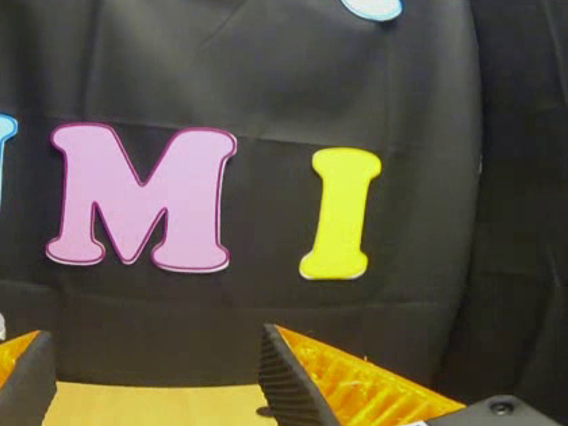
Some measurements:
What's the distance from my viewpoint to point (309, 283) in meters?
About 0.938 meters.
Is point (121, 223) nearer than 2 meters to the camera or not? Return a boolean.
True
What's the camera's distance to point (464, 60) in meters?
About 1.001 meters.
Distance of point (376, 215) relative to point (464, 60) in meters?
About 0.511 meters.
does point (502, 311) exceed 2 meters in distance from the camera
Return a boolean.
False
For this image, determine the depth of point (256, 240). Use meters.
About 0.882 meters.
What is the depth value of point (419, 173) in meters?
About 1.001 meters.
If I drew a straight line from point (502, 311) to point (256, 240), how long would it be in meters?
About 0.649 meters.
